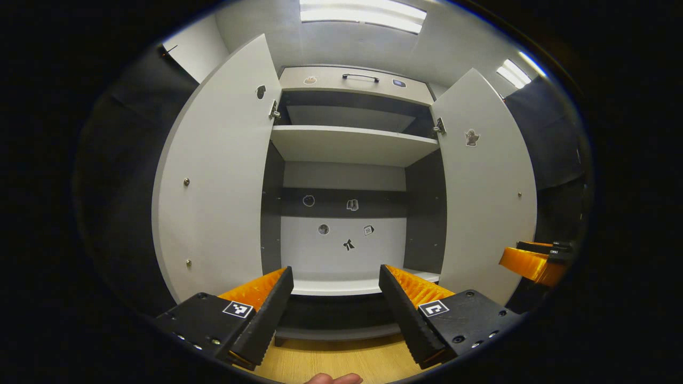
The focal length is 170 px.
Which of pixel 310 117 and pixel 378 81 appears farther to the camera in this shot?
pixel 310 117

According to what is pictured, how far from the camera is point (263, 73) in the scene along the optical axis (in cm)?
22.0

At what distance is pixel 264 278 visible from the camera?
0.368ft

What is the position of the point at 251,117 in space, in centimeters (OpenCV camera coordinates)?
(-15.2, -15.1, 23.5)

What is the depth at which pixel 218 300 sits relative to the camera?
61 mm

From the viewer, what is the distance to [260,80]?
8.71 inches

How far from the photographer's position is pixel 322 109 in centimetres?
45.8

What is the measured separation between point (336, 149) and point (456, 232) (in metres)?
0.396

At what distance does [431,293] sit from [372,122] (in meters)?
0.582

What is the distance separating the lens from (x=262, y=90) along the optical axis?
0.801 ft

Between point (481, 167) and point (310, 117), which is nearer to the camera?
point (481, 167)

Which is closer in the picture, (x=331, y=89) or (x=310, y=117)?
(x=331, y=89)

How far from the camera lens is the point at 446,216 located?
0.371m

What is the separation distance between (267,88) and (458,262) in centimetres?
59.8

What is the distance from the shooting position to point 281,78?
0.344 meters

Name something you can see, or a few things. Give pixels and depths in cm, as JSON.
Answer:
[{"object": "white shoe cabinet", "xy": [349, 144], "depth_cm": 42.2}, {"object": "dark handle", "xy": [346, 76], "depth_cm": 36.9}]

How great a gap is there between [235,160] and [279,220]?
14.97 inches

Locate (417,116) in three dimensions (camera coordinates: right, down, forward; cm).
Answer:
(25.4, -29.2, 46.5)
